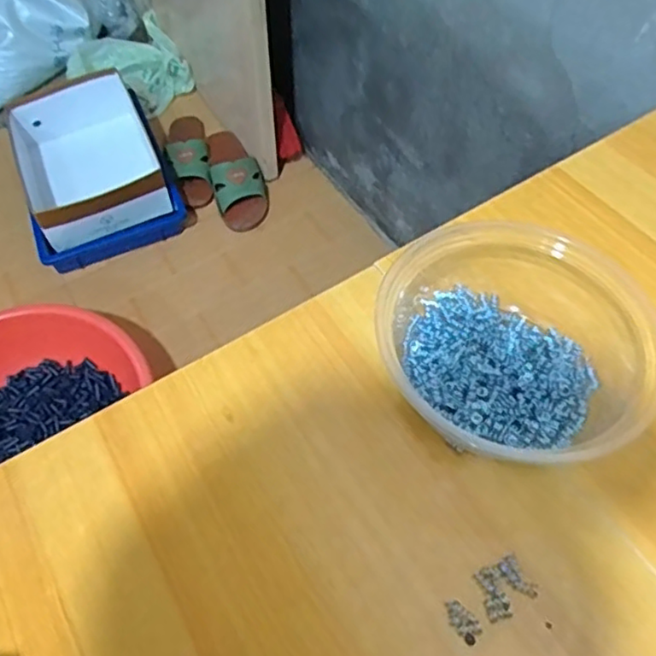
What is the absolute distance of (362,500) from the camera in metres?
0.35

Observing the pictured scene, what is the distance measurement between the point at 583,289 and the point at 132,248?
2.547 feet

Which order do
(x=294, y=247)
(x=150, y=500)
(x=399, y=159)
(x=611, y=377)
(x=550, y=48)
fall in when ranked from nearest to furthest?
(x=150, y=500) → (x=611, y=377) → (x=550, y=48) → (x=399, y=159) → (x=294, y=247)

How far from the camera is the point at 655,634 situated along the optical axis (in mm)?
327

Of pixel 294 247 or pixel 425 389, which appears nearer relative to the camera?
pixel 425 389

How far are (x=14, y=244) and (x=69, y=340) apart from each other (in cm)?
25.8

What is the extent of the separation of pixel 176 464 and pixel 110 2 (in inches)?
45.04

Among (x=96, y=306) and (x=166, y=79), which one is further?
(x=166, y=79)

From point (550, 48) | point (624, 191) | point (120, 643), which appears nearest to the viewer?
point (120, 643)

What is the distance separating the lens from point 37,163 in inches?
43.43

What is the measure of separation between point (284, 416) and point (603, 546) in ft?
0.55

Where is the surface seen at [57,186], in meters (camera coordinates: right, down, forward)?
(-0.506, -0.263, 1.116)

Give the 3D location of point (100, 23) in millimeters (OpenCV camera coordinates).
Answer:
(-460, -617, 1183)

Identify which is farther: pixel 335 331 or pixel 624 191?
pixel 624 191

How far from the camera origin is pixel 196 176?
3.487 feet

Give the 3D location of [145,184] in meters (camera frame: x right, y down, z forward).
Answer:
(-0.287, -0.225, 0.956)

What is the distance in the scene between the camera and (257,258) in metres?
1.05

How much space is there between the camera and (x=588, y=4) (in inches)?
21.24

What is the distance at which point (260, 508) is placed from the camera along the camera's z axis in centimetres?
34.3

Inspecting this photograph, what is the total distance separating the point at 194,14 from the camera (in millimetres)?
1128

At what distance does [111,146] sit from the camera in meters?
1.13

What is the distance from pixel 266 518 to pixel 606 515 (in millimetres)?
170

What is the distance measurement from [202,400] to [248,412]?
2.8cm
